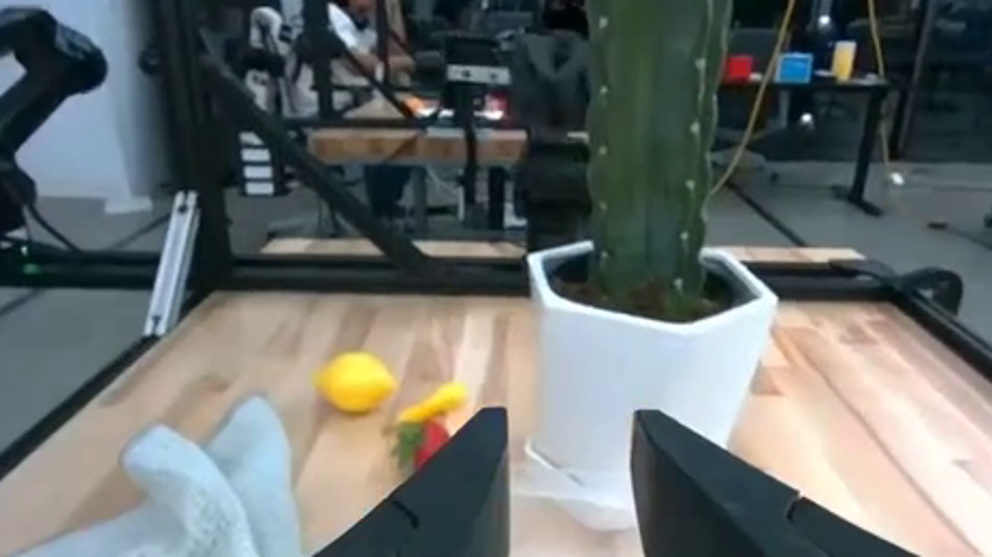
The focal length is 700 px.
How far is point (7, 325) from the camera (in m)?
2.636
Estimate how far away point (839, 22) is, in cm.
438.5
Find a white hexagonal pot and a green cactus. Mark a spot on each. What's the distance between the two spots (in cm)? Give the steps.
White hexagonal pot: pixel (626, 363), depth ≈ 35.9 cm
Green cactus: pixel (660, 3), depth ≈ 32.3 cm
Offset in the image plane ≈ 17.1 cm
Depth offset = 35.9 - 32.3 = 3.6 cm
Total distance = √(offset in the image plane² + depth offset²) = √(17.1² + 3.6²) = 17.5 cm
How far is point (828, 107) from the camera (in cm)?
472.8
